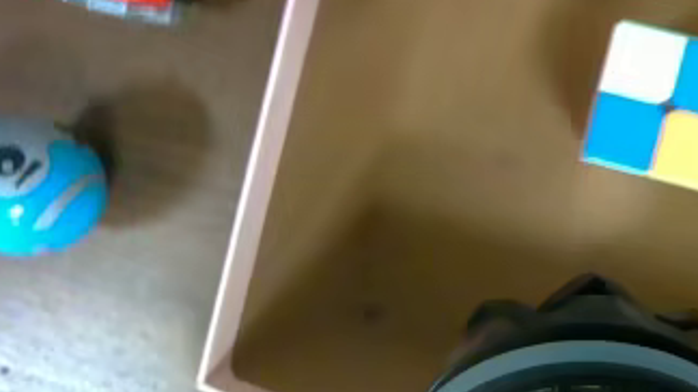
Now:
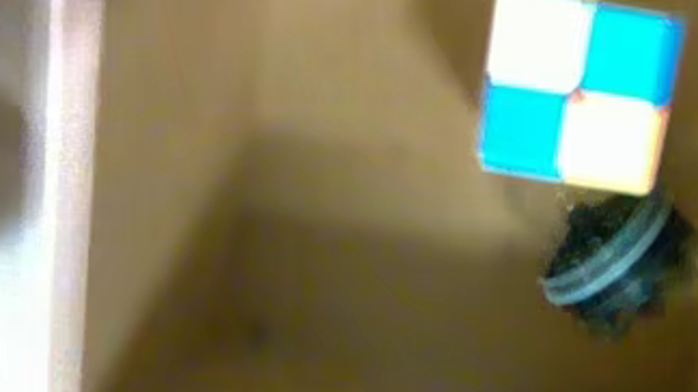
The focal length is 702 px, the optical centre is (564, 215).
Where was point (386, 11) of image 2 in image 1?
[513, 45]
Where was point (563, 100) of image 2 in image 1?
[657, 108]
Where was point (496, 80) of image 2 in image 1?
[606, 91]
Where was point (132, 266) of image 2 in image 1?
[301, 216]
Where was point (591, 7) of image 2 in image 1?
[685, 39]
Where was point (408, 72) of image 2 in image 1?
[525, 95]
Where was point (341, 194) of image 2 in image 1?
[457, 195]
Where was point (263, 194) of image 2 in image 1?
[392, 190]
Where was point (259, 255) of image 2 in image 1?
[381, 242]
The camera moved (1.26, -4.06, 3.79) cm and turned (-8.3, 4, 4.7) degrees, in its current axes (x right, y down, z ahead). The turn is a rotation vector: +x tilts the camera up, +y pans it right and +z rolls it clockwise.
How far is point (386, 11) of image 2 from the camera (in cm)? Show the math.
Match in image 1: (513, 45)
Lens distortion: small
Without the rotation = (513, 45) rotated by (8.3, -4, -4.7) degrees = (441, -62)
Parallax in y = -62 − 11 = -73 px
Pixels from centre = -62 − 215 = -277 px
Depth = (focal length × move down − pixels from centre × move ahead) / parallax = (702 × (-4.06) − (-277) × 3.79) / (-73) = (-2850.12 − (-1049.83)) / (-73) = -1800.29 / (-73) = 24.7 cm
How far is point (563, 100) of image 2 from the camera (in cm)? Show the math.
Match in image 1: (657, 108)
Lens distortion: small
Without the rotation = (657, 108) rotated by (8.3, -4, -4.7) degrees = (596, -4)
Parallax in y = -4 − 100 = -104 px
Pixels from centre = -4 − 215 = -219 px
Depth = (focal length × move down − pixels from centre × move ahead) / parallax = (702 × (-4.06) − (-219) × 3.79) / (-104) = (-2850.12 − (-830.01)) / (-104) = -2020.11 / (-104) = 19.4 cm
